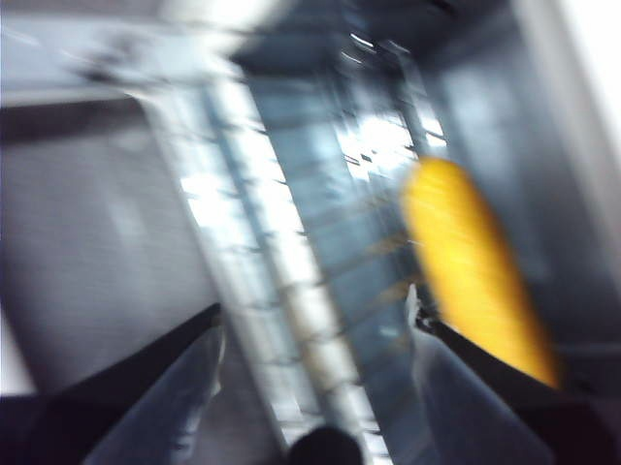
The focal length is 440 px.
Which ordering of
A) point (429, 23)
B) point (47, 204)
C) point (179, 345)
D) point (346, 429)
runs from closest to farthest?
1. point (179, 345)
2. point (47, 204)
3. point (346, 429)
4. point (429, 23)

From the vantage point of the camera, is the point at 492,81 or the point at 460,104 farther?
the point at 460,104

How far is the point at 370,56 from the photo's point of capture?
298 mm

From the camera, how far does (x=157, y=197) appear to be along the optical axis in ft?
0.77

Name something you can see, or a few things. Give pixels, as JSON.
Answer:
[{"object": "wire rack", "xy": [291, 242]}]

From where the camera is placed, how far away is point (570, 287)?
267 mm

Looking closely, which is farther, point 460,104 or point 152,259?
point 460,104

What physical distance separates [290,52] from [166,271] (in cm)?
13.9

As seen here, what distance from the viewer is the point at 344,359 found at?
24.2 centimetres

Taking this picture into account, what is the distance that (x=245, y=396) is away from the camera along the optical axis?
24.4cm

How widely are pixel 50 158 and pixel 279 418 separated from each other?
18.3 cm

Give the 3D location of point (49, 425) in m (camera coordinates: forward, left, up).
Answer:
(0.056, 0.034, -0.025)

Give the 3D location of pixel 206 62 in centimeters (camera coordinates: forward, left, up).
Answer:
(23.6, 6.0, 9.1)

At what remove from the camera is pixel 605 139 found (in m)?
0.20

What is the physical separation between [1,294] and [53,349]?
0.103ft

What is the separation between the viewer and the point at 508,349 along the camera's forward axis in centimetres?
22.2

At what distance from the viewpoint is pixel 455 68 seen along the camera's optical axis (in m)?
0.28

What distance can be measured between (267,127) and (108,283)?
121mm
